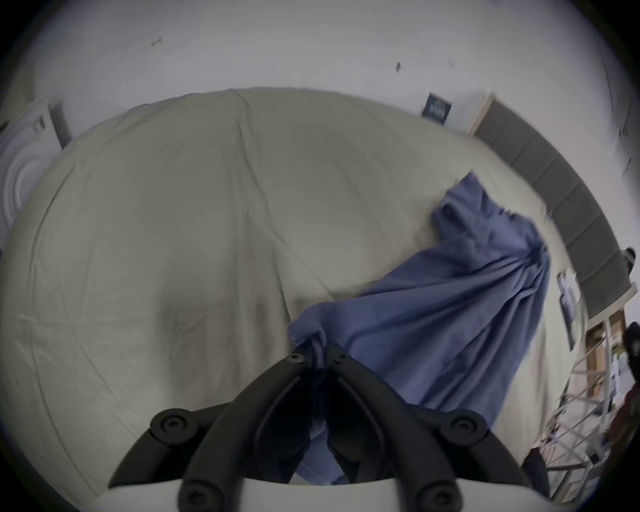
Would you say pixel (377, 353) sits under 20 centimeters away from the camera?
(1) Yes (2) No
1
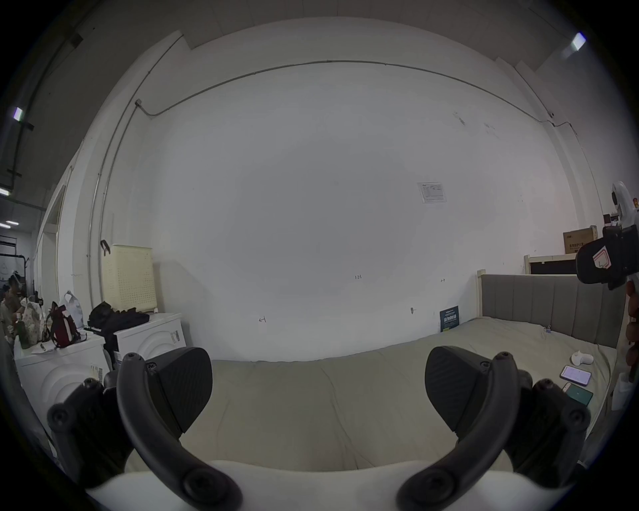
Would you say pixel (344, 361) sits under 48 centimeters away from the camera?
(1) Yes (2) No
2
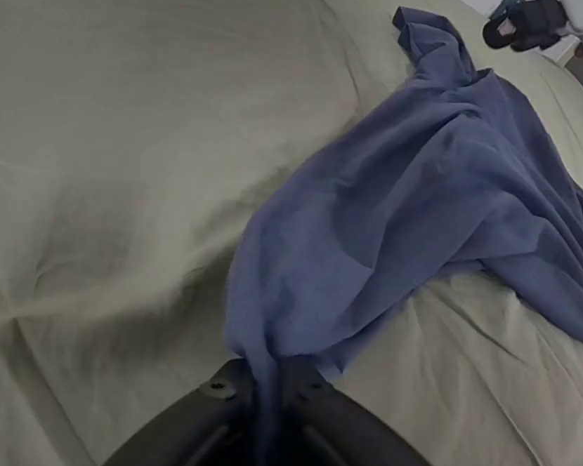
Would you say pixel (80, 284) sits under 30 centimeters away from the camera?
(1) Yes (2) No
1
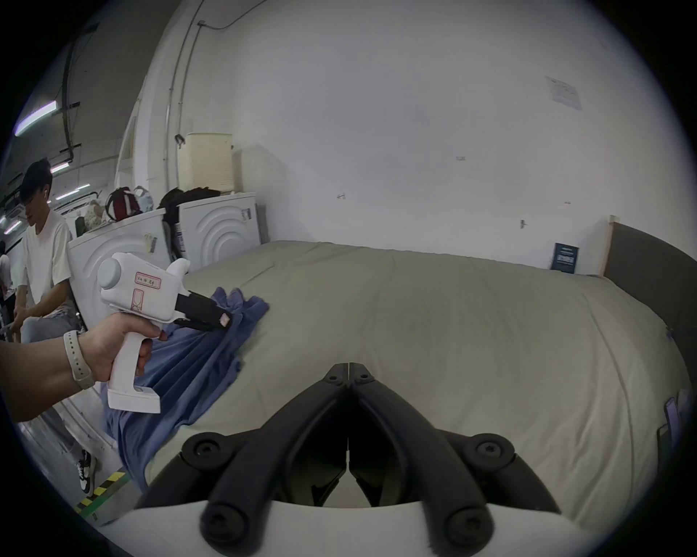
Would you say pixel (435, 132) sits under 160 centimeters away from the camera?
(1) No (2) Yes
2
